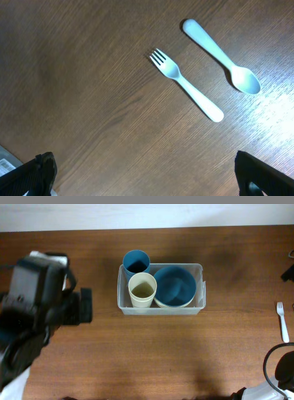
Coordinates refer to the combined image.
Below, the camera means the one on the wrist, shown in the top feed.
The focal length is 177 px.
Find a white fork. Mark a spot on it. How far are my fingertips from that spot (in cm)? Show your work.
Where the fingertips would meet: at (140, 162), depth ≈ 9.5 cm
White fork: at (186, 84), depth ≈ 29.1 cm
Forward = object depth - fingertip depth = 29.1 - 9.5 = 19.6 cm
Right of the fingertips ≈ 7.6 cm
Down from the fingertips ≈ -5.6 cm
Straight-line distance = √(forward² + right² + down²) = √(19.6² + 7.6² + (-5.6)²) = 21.8 cm
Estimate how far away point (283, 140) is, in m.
0.299
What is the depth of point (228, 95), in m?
0.294
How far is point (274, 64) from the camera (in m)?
0.280
